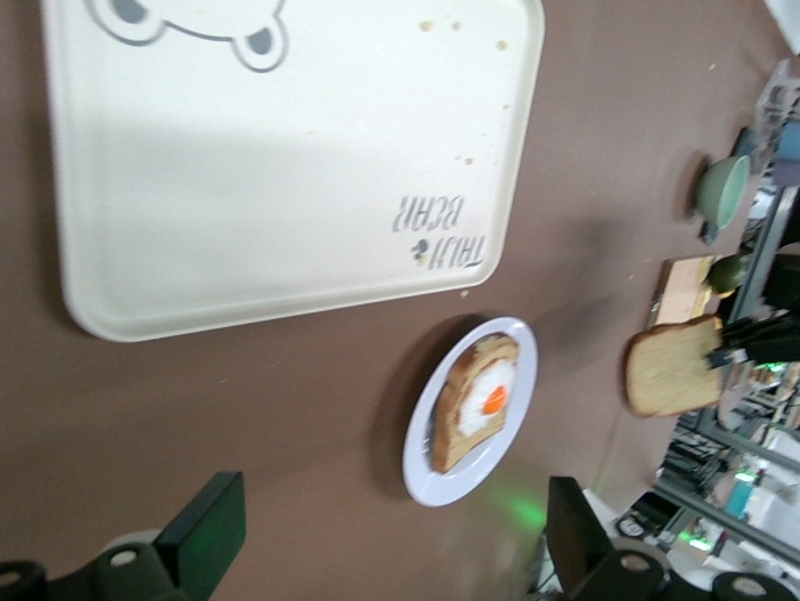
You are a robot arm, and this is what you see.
(1) With x growing to the right, is centre_x minus the tray near (279, 149)'s x less than zero?
A) no
B) yes
Solution: A
(2) Is it true that the part of the tray near (279, 149) is anywhere but the left half of the image?
A) yes
B) no
Solution: B
